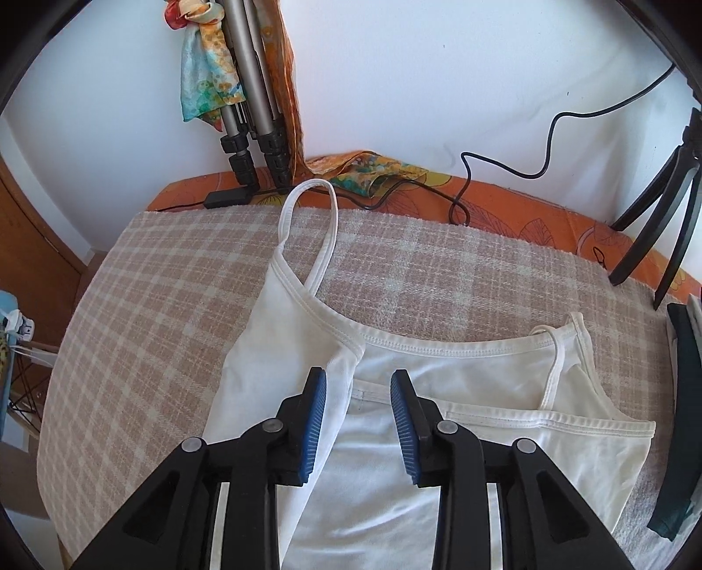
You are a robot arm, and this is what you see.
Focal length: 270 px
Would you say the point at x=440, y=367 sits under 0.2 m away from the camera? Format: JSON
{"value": true}

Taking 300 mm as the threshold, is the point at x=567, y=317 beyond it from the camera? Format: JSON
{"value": false}

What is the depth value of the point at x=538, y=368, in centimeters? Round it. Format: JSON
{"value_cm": 14}

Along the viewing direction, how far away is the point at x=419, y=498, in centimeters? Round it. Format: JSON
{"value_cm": 11}

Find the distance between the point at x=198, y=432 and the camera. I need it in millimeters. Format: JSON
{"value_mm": 147}

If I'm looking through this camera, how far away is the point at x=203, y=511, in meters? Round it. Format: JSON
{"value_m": 0.05}

